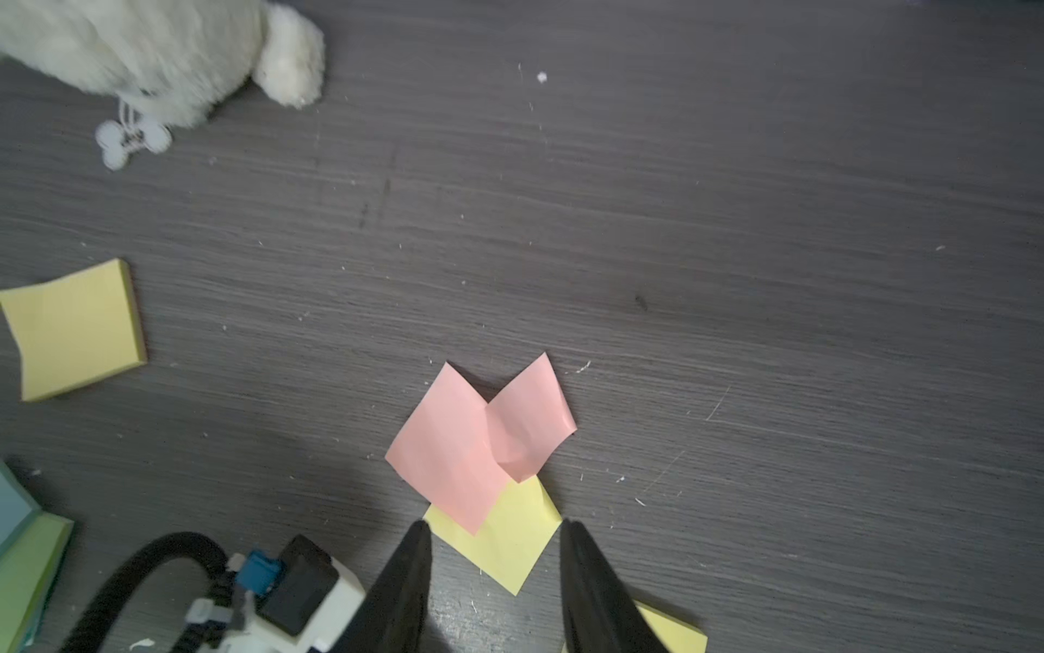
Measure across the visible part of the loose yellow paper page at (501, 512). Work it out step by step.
True span ≈ 6.3 cm
Edges: (466, 558), (528, 480)
Span in the image = √((528 − 466)² + (558 − 480)²) = 100 px
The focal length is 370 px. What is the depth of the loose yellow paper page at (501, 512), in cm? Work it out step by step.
Distance = focal length × true span ÷ span in the image = 370 × 6.3 ÷ 100 = 23.3 cm
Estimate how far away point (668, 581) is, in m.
0.235
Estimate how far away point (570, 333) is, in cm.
26.1
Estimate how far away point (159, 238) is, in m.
0.284
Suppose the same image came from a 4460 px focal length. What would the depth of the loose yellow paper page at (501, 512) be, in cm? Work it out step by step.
Distance = focal length × true span ÷ span in the image = 4460 × 6.3 ÷ 100 = 281.0 cm
